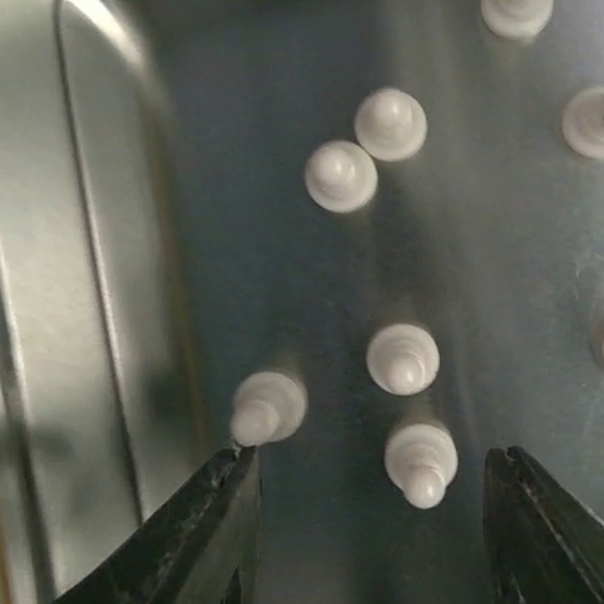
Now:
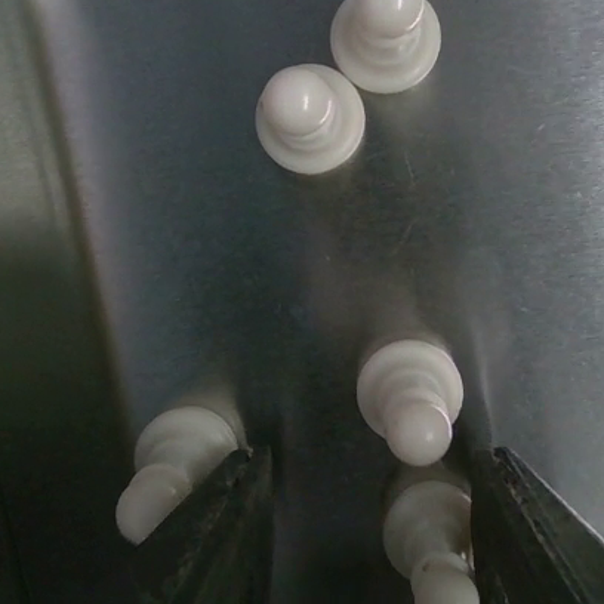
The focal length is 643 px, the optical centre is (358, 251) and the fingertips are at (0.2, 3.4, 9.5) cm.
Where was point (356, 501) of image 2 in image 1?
[368, 437]
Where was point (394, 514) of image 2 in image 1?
[393, 445]
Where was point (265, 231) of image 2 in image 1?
[309, 249]
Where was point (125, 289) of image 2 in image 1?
[211, 285]
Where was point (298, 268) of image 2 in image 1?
[330, 274]
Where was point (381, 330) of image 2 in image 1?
[384, 317]
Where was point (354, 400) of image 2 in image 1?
[365, 363]
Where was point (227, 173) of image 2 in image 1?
[283, 209]
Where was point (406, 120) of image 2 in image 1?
[404, 178]
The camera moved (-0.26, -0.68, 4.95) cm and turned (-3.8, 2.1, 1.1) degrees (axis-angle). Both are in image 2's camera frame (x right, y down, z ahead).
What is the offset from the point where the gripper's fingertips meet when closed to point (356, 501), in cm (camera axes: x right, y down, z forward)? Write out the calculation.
In image 1: (368, 437)
Lens distortion: small
Corrected for the turn = (368, 437) rotated by (3.8, -2.1, -1.1) degrees = (348, 392)
Disparity in y = 392 − 501 = -109 px
Pixels from centre = 392 − 251 = 141 px
Depth = (focal length × move down − pixels from centre × move ahead) / disparity = (643 × (-0.68) − 141 × 4.95) / (-109) = (-437.24 − 697.95) / (-109) = -1135.19 / (-109) = 10.4 cm
Right of the camera = (x − centre x) × depth / focal length = (356 − 358) × 10.4 / 643 = 0.0 cm
Down from the camera = (y − centre y) × depth / focal length = (501 − 251) × 10.4 / 643 = 4.0 cm
Offset = (right, down, depth) − fingertips = (0.0, 4.0, 10.4) − (0.2, 3.4, 9.5) = (-0.2, 0.6, 0.9) cm
Between the fingers? maybe
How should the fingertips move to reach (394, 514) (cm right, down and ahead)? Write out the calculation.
In image 1: (393, 445)
Lens distortion: small
Corrected for the turn = (393, 445) rotated by (3.8, -2.1, -1.1) degrees = (372, 399)
Disparity in y = 399 − 514 = -115 px
Pixels from centre = 399 − 251 = 148 px
Depth = (focal length × move down − pixels from centre × move ahead) / disparity = (643 × (-0.68) − 148 × 4.95) / (-115) = (-437.24 − 732.6) / (-115) = -1169.84 / (-115) = 10.2 cm
Right of the camera = (x − centre x) × depth / focal length = (394 − 358) × 10.2 / 643 = 0.6 cm
Down from the camera = (y − centre y) × depth / focal length = (514 − 251) × 10.2 / 643 = 4.2 cm
Offset = (right, down, depth) − fingertips = (0.6, 4.2, 10.2) − (0.2, 3.4, 9.5) = (0.4, 0.8, 0.7) cm
Between the fingers? yes
